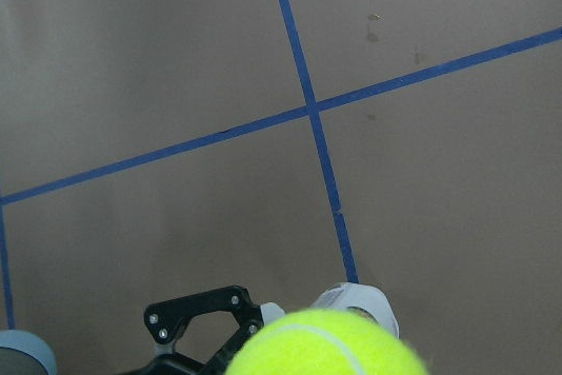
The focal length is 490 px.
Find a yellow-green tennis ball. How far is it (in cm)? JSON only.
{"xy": [317, 353], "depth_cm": 14.5}
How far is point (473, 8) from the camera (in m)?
0.429
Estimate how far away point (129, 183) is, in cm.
48.5
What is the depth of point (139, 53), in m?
0.501
